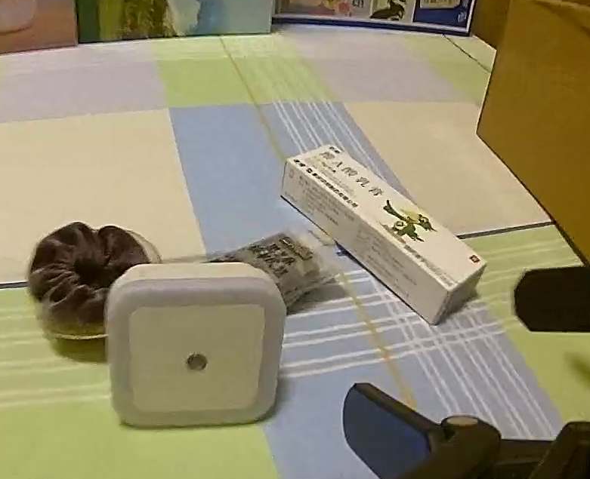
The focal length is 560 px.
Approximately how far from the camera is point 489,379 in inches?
10.34

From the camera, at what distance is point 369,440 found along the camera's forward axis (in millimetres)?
127

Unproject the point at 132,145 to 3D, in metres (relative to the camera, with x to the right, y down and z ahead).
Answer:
(-0.109, -0.065, 0.370)

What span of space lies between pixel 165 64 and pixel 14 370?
1.115 feet

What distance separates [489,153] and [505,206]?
0.073 metres

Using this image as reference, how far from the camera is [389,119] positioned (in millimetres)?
455

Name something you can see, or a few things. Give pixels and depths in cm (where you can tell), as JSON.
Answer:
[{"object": "dark scrunchie", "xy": [85, 280], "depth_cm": 23.7}, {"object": "white square night light", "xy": [195, 344], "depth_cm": 19.8}, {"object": "dark wrapped packet", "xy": [278, 259]}, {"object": "long white medicine box", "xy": [384, 233], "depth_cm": 29.5}]

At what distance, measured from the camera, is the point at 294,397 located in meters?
0.238

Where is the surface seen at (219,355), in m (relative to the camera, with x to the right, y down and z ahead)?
(-0.027, 0.043, 0.203)

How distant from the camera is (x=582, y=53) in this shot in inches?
12.79

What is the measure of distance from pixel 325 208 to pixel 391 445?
0.213 meters

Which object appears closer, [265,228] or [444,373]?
[444,373]

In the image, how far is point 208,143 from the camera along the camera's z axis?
1.257ft

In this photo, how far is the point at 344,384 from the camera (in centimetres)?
24.7

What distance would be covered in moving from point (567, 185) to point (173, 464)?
312 millimetres

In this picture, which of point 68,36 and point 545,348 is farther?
point 68,36

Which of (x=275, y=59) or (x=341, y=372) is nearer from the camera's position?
(x=341, y=372)

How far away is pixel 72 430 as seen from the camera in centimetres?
20.3
